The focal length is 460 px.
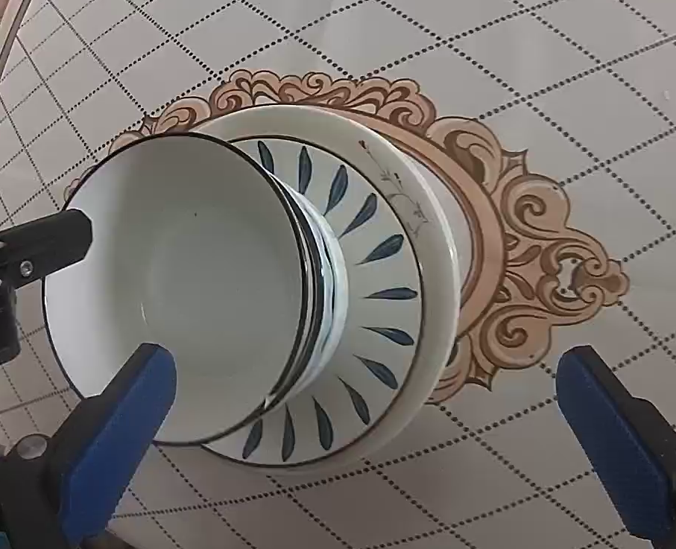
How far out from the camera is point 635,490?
7.5 centimetres

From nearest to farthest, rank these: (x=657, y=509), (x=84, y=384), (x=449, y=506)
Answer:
(x=657, y=509)
(x=84, y=384)
(x=449, y=506)

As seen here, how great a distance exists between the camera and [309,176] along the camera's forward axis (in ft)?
0.837

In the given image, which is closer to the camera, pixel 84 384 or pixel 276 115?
pixel 84 384

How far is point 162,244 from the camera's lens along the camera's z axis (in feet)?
0.618

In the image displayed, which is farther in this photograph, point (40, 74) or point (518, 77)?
point (40, 74)

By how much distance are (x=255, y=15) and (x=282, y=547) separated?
391mm

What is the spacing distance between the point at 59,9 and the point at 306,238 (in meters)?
0.451

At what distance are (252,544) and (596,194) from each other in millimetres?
333

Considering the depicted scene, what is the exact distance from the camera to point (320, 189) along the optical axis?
256 mm

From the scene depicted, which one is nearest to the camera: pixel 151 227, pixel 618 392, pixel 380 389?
pixel 618 392

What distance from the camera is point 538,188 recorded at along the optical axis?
0.829 ft

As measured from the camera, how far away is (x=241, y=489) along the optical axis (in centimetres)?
29.5

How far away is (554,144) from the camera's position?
0.820 ft

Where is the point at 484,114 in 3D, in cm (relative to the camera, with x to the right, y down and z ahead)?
(9.0, -9.8, 26.1)

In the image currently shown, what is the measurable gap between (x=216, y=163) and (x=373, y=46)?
17.5cm

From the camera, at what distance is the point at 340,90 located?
0.284 m

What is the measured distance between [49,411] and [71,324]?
0.253 metres

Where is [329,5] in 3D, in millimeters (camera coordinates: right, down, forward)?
(-8, -191, 288)

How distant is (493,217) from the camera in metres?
0.259

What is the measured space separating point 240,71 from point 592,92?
9.62 inches

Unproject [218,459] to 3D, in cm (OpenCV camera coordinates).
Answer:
(-8.5, 13.2, 29.9)

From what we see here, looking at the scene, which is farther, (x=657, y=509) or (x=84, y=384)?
(x=84, y=384)
